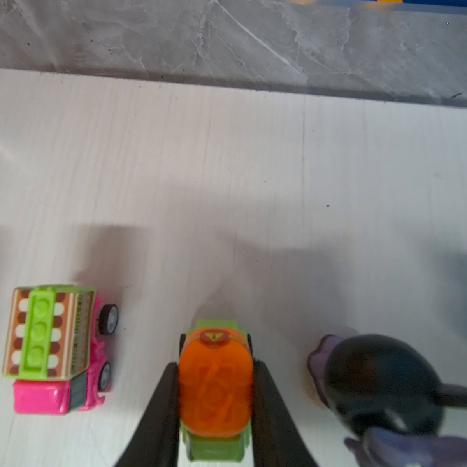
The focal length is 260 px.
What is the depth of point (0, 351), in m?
0.12
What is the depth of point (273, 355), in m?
0.12
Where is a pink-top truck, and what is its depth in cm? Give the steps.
Location: (57, 362)
Endpoints: (6, 344), (106, 357)
Apparent size = √((106 - 6)² + (357 - 344)²) = 101 px
Physical size ≈ 3.8 cm
Depth = focal length × physical size / apparent size = 260 × 3.8 / 101 = 9.8 cm
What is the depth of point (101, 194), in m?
0.14
